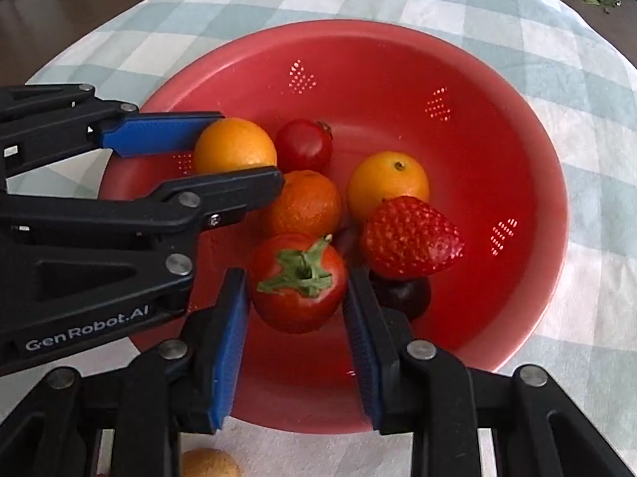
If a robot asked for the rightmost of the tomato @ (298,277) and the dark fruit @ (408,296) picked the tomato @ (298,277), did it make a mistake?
yes
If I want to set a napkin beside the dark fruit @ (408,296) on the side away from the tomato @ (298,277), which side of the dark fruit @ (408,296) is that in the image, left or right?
right
